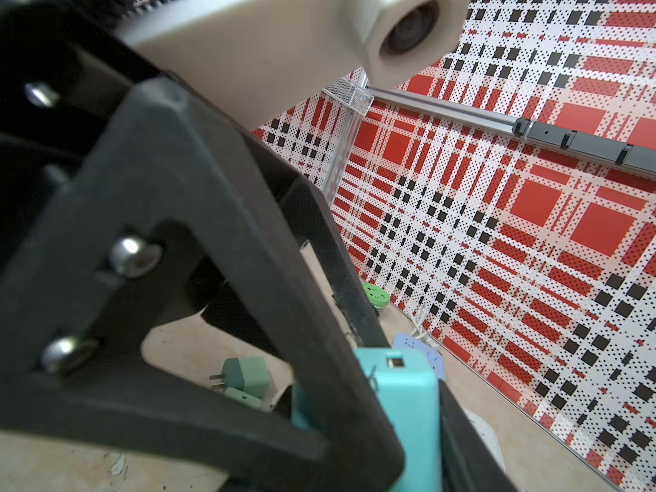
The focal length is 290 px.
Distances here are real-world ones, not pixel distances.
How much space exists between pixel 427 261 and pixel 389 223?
0.480 ft

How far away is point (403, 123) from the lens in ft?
2.42

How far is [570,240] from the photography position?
489 millimetres

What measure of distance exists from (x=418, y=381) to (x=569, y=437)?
666 mm

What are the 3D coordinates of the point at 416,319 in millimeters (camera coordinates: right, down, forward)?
(230, 176, 717)

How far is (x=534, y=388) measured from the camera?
21.23 inches

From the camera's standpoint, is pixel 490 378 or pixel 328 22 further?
pixel 490 378

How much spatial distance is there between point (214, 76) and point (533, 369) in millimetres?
697

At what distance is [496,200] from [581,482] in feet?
1.52

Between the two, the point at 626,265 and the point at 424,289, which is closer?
the point at 626,265

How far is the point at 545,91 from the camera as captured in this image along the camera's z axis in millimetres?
509

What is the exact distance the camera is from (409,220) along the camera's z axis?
2.412 ft

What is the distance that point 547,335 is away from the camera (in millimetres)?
522

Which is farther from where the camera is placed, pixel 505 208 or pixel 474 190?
pixel 474 190

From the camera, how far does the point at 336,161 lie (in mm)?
870

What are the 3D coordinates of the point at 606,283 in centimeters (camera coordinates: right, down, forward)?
(49.3, 6.3, 45.4)

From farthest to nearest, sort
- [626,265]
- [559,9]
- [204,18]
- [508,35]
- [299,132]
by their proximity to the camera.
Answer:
[299,132], [508,35], [559,9], [626,265], [204,18]

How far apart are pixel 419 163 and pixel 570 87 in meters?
0.33

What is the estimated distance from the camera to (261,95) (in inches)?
3.68

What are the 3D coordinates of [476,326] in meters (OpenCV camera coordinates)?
(0.340, 0.170, 0.619)

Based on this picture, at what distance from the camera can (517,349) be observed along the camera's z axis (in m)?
0.56

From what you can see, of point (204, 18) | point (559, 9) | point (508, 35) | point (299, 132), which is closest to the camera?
point (204, 18)

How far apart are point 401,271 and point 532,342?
32.8 centimetres
